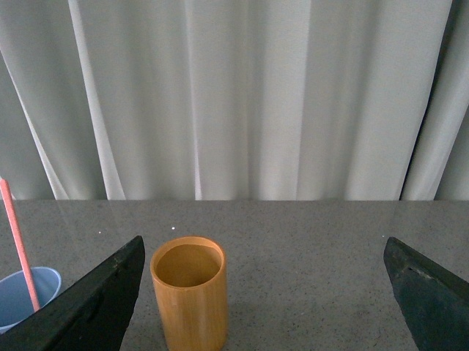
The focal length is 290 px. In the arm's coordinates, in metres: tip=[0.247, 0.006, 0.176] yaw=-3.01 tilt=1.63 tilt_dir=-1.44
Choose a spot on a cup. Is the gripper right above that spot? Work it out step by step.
Cup: pixel (26, 291)
Going straight down, the gripper lands: below the image
Error right in the image ~ -0.259 m
Error up in the image ~ 0.163 m
Image right, in the arm's axes = (cos(yaw), sin(yaw)) = (cos(-3.01), sin(-3.01)) = (-0.991, -0.131)
Image up, in the arm's axes = (-sin(yaw), cos(yaw)) = (0.131, -0.991)
Move = error right * image right + error up * image up = -0.259 * (-0.991, -0.131) + 0.163 * (0.131, -0.991) = (0.278, -0.128) m
New position = tip + move = (0.247, 0.006) + (0.278, -0.128) = (0.525, -0.122) m
Distance to move = sqrt(0.278**2 + (-0.128)**2) = 0.306 m
Lined up (within 0.02 m)? 0.306 >= 0.02, so no
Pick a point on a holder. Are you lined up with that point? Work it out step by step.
Holder: pixel (189, 302)
Going straight down, the gripper lands: below the image
Error right in the image ~ -0.059 m
Error up in the image ~ 0.124 m
Image right, in the arm's axes = (cos(yaw), sin(yaw)) = (cos(-3.01), sin(-3.01)) = (-0.991, -0.131)
Image up, in the arm's axes = (-sin(yaw), cos(yaw)) = (0.131, -0.991)
Move = error right * image right + error up * image up = -0.059 * (-0.991, -0.131) + 0.124 * (0.131, -0.991) = (0.075, -0.115) m
New position = tip + move = (0.247, 0.006) + (0.075, -0.115) = (0.322, -0.109) m
Distance to move = sqrt(0.075**2 + (-0.115)**2) = 0.137 m
Lined up (within 0.02 m)? 0.137 >= 0.02, so no
